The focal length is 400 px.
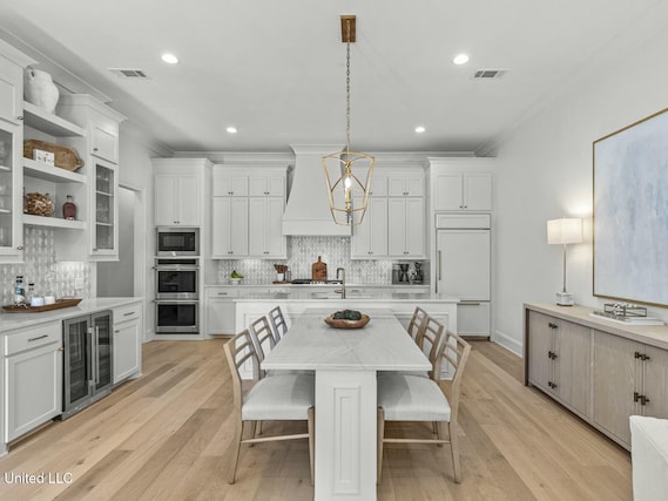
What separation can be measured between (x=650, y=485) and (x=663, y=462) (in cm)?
12

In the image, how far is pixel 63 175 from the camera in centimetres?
349

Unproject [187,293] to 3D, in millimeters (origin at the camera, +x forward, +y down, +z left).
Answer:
(5901, 640, 2160)

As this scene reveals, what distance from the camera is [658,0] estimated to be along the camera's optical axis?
8.15 ft

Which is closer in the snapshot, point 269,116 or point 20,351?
point 20,351

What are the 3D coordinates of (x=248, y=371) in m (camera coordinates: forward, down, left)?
(4.20, 1.28, 0.90)

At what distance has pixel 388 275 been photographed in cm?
654

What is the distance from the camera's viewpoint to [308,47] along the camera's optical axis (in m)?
3.16

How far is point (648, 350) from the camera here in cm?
231

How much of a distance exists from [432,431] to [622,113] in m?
2.91

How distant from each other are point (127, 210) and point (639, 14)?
20.2 feet

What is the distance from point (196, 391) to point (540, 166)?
437 centimetres

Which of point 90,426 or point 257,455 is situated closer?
point 257,455

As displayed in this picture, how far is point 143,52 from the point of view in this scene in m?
3.30

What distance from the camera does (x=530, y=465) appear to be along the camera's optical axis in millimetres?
2392

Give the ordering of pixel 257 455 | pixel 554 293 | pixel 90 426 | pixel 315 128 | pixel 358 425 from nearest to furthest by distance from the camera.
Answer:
1. pixel 358 425
2. pixel 257 455
3. pixel 90 426
4. pixel 554 293
5. pixel 315 128

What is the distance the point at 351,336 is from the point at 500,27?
8.11 feet

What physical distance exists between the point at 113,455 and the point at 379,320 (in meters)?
2.05

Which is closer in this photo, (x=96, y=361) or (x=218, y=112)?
(x=96, y=361)

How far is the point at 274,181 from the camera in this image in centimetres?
623

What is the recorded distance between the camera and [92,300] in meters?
4.00

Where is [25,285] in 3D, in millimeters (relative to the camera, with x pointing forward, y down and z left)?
(3479, 302, 2651)

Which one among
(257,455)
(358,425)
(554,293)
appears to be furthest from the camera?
(554,293)
